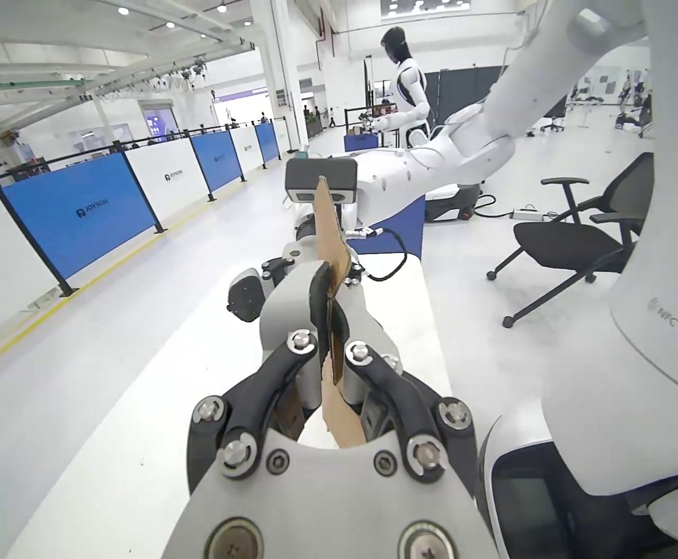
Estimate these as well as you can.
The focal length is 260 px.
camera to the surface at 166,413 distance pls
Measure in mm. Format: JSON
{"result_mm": 425}
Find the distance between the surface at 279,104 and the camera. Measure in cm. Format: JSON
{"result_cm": 595.0}
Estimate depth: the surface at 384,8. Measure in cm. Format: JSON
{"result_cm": 513.7}
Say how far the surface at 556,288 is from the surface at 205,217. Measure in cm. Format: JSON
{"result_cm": 404.2}
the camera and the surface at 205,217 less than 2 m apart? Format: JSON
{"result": false}
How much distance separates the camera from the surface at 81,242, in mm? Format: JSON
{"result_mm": 2488}
